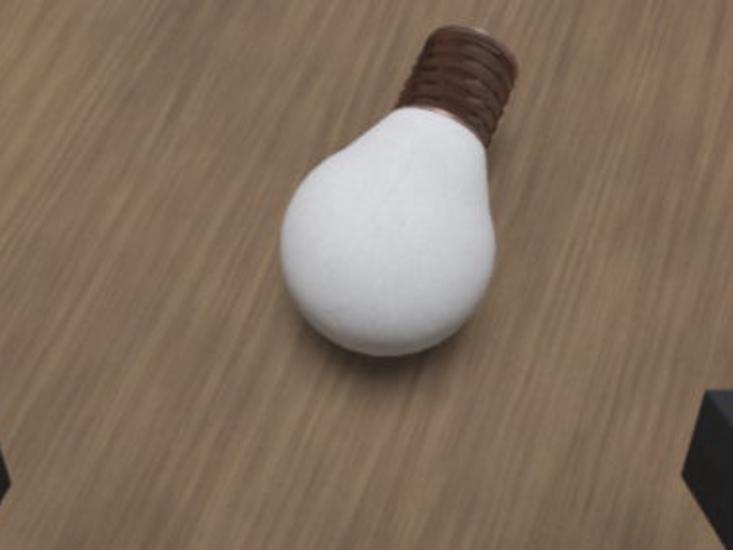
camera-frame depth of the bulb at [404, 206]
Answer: Roughly 5.4 inches
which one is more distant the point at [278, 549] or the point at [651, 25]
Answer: The point at [651, 25]
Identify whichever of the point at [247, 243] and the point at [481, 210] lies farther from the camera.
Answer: The point at [247, 243]
